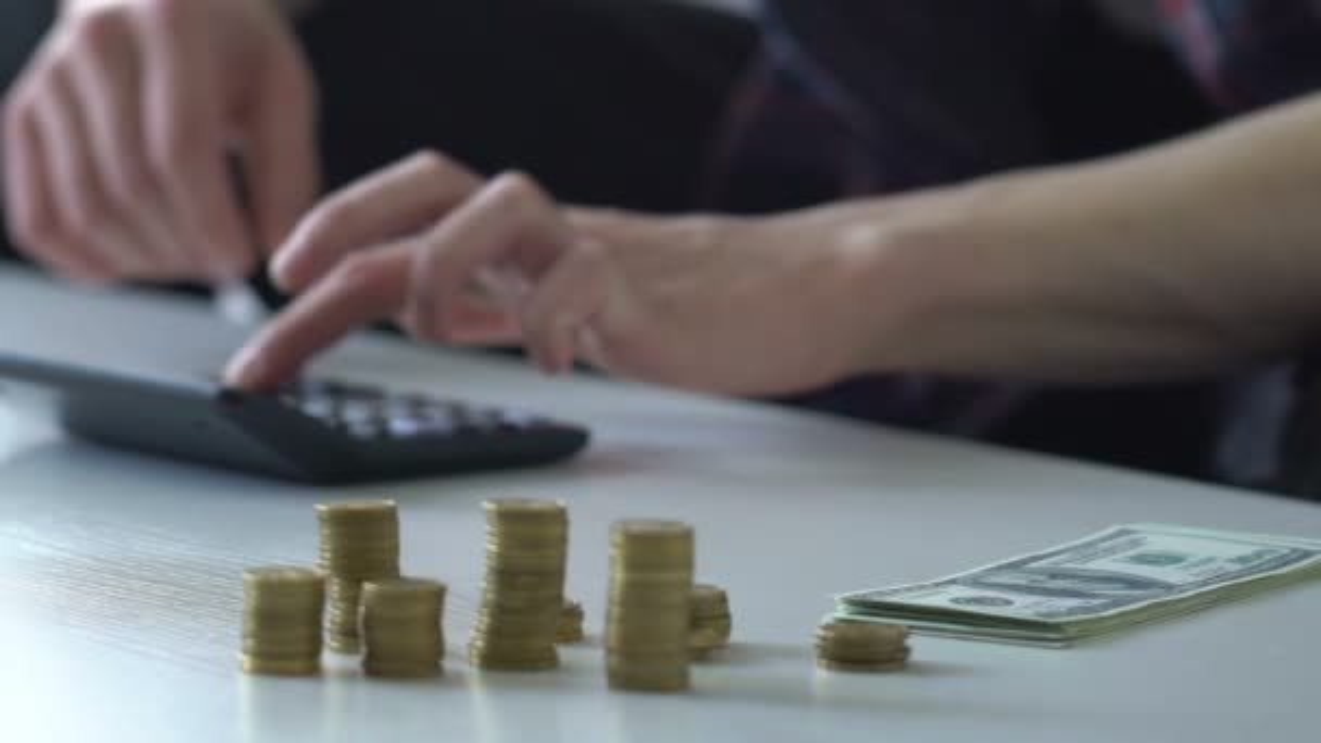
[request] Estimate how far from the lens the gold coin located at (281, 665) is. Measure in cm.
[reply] Maybe 80.8 centimetres.
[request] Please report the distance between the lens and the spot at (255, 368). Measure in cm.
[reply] Roughly 116.4 centimetres from the viewpoint.
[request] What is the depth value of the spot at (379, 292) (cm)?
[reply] It's 118.1 centimetres away.
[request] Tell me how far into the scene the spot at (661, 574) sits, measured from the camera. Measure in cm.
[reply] 79.4 centimetres or so.
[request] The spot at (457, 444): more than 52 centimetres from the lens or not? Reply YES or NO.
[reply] YES
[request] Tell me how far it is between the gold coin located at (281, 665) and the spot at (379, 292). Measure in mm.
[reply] Close to 388 millimetres.
